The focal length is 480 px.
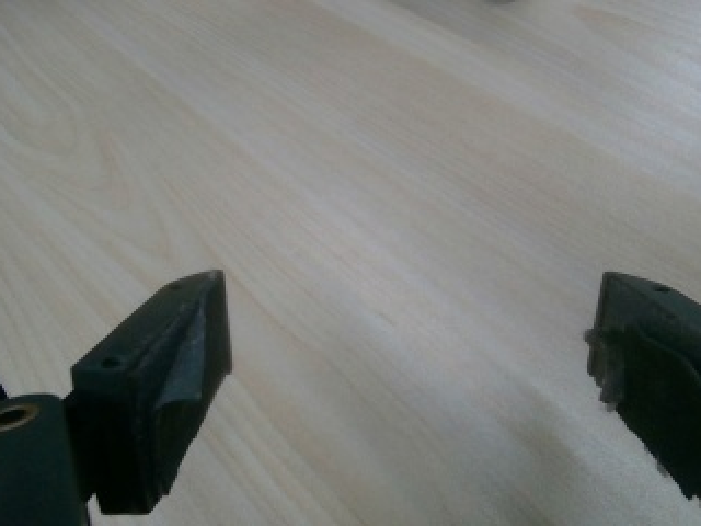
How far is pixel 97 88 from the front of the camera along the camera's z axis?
22.0 cm

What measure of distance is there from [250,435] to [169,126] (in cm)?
13.3

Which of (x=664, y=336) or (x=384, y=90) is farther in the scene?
(x=384, y=90)

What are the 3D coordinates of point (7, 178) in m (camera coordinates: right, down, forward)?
(-0.141, -0.035, 0.200)

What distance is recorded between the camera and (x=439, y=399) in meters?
0.130

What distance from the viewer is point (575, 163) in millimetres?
162

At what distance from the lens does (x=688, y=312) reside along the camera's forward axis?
0.241 feet

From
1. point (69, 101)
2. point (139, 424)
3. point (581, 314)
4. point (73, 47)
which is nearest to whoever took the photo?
point (139, 424)

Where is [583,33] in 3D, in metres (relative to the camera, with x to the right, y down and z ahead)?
(0.096, -0.094, 0.192)

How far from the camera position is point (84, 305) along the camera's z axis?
0.163m

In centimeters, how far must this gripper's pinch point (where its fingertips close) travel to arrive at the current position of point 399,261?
4.2

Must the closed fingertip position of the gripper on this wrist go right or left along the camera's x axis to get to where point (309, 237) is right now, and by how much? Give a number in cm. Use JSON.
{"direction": "left", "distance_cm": 2.6}

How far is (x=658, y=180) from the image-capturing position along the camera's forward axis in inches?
6.05

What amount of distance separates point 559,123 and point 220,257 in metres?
0.130

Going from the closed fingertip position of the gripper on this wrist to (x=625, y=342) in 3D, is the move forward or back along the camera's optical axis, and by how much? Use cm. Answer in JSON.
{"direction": "back", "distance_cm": 3.0}

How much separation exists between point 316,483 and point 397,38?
0.178 meters

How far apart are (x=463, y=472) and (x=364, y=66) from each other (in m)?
0.159

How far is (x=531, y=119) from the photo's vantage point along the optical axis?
174 mm

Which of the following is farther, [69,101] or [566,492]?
[69,101]

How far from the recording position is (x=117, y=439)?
6.5cm

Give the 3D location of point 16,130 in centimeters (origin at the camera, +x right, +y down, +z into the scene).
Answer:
(-14.8, -5.9, 21.4)

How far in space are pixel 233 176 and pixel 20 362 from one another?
0.093 m

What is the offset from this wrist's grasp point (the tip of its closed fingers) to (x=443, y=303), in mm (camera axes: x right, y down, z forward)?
(16, 6, 32)

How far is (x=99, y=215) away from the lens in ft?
0.596

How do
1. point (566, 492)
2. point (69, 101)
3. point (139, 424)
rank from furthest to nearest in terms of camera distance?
point (69, 101)
point (566, 492)
point (139, 424)
